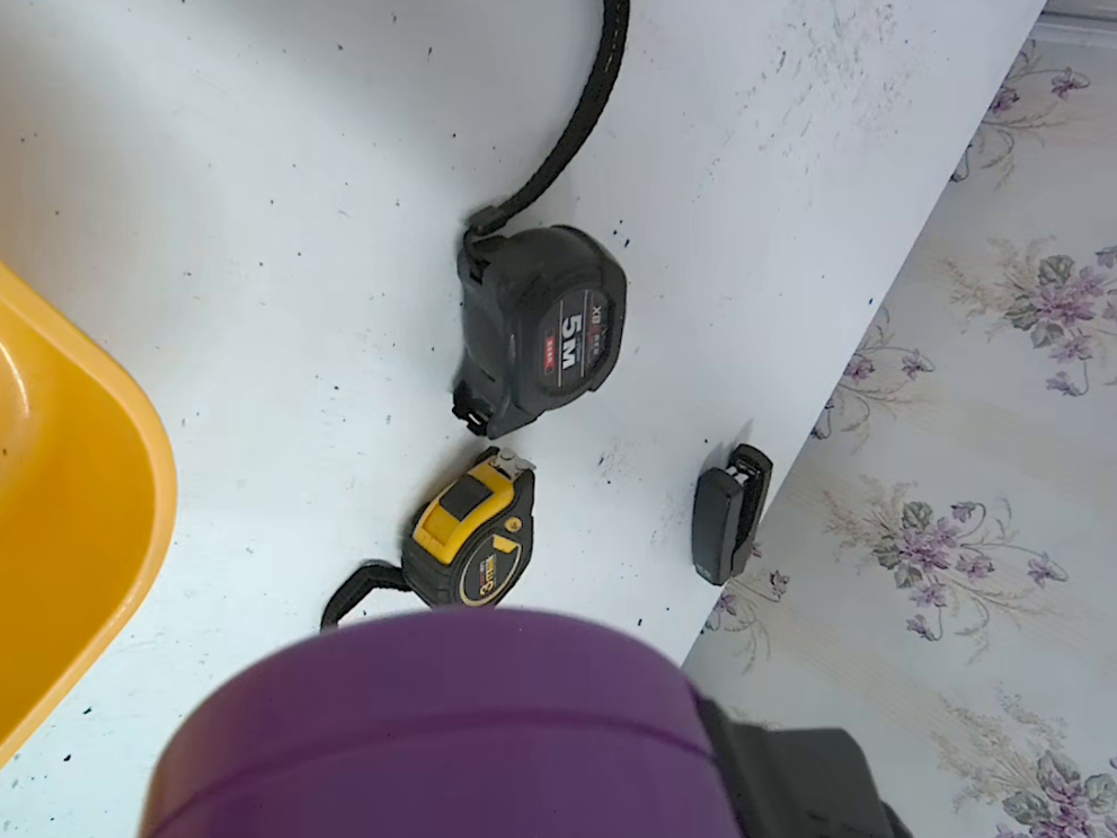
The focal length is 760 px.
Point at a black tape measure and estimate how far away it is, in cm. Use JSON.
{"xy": [552, 331], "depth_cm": 29.3}
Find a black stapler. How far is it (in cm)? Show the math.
Position in the image: (728, 513)
Edges: (710, 582), (742, 443)
Span in pixels = √((742 − 710)² + (582 − 443)²) = 143 px
Actual span ≈ 10.3 cm
Depth = focal length × actual span ÷ span in pixels = 760 × 10.3 ÷ 143 = 54.7 cm
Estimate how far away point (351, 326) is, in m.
0.281
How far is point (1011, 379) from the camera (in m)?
0.623
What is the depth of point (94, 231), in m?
0.210
